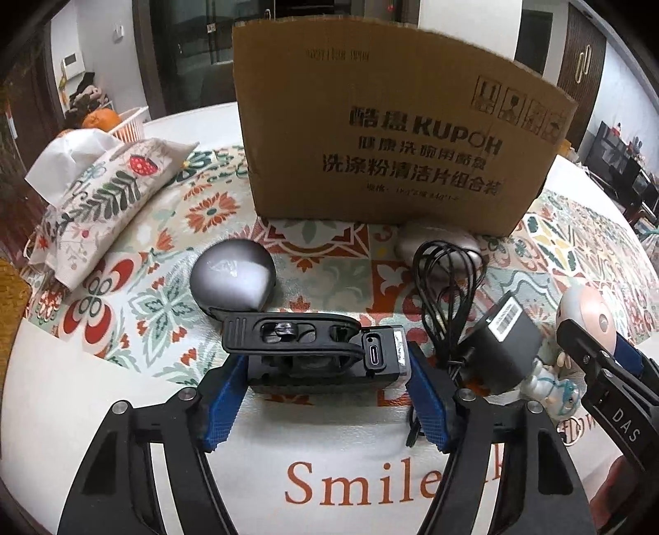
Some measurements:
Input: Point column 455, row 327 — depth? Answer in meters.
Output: roughly 0.116 meters
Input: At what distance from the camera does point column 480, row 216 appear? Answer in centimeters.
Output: roughly 17.4 centimeters
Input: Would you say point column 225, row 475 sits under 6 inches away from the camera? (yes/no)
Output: yes
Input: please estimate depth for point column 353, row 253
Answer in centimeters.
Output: roughly 17.8 centimeters
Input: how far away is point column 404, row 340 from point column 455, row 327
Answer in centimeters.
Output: roughly 3.5 centimeters
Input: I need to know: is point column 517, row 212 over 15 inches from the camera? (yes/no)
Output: no
